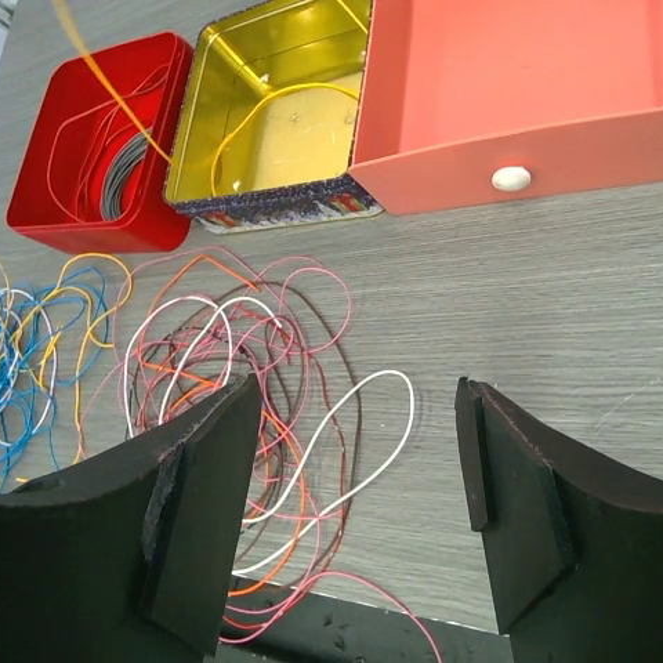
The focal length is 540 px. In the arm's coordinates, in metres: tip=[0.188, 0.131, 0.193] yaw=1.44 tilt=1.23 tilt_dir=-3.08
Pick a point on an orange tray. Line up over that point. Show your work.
Orange tray: at (569, 93)
Where the gripper would land: (515, 450)
Error right in the picture ≈ 0.053 m
Error up in the picture ≈ 0.221 m
Picture right, in the arm's axes = (cos(yaw), sin(yaw)) = (cos(1.44), sin(1.44)) = (0.130, 0.991)
Picture up, in the arm's axes = (-sin(yaw), cos(yaw)) = (-0.991, 0.130)
Move = error right × picture right + error up × picture up = 0.053 × (0.130, 0.991) + 0.221 × (-0.991, 0.130) = (-0.212, 0.081) m
Goal = tip + move = (0.188, 0.131) + (-0.212, 0.081) = (-0.024, 0.212) m
Distance to move = √((-0.212)² + 0.081²) = 0.227 m
Lined up before moving (within 0.02 m)? 0.227 ≥ 0.02, so no
